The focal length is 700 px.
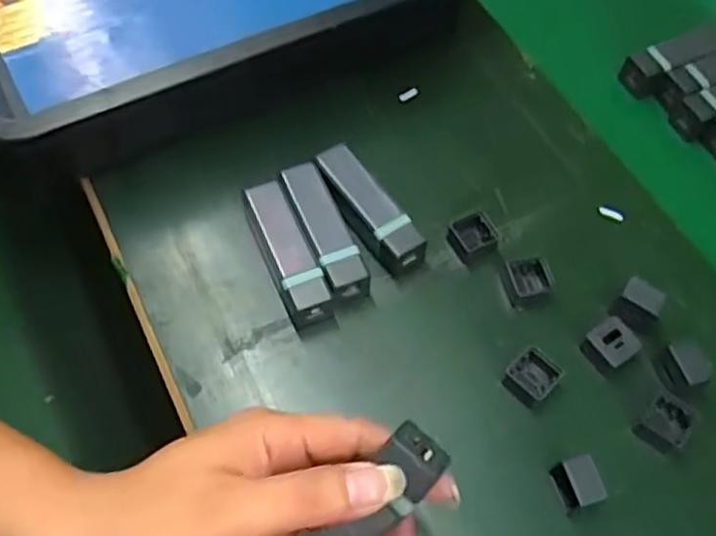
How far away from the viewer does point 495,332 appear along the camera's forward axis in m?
0.424

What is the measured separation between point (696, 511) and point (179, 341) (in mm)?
298

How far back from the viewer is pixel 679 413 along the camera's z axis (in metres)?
0.392

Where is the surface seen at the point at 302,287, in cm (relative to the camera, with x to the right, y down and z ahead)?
(-3.2, 1.2, 40.8)

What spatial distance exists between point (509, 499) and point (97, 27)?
0.437 m

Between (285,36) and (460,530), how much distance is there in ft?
1.007

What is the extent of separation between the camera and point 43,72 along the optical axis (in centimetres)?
51.2

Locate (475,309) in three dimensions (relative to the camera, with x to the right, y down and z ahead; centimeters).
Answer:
(7.2, 2.5, 43.1)

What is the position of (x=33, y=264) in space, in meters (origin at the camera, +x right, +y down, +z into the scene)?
(-0.632, -0.006, 1.372)

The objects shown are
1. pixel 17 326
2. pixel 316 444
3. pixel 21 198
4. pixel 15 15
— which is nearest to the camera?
pixel 316 444

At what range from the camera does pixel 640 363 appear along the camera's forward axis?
15.92 inches

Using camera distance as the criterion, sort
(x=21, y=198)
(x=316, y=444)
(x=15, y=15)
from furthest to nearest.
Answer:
(x=21, y=198) → (x=15, y=15) → (x=316, y=444)

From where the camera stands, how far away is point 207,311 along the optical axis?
0.417m

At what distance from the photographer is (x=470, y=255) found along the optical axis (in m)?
0.447

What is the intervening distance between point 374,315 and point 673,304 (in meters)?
0.181

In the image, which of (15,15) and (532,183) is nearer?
(532,183)

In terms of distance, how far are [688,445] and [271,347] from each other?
0.239 m

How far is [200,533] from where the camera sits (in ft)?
0.852

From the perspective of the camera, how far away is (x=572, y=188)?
482 mm

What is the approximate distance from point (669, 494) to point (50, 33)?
51.8cm

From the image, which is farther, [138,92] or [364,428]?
[138,92]

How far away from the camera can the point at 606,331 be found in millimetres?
409

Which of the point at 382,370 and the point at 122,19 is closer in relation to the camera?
the point at 382,370
